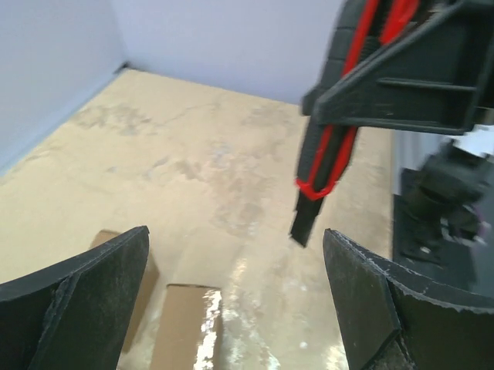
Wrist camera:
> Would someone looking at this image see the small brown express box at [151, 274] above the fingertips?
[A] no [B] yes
[A]
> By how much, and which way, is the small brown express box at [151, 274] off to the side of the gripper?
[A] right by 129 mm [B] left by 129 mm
[B]
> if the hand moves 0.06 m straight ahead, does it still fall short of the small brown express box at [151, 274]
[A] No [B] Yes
[B]
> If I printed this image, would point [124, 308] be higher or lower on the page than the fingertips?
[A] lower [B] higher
[A]
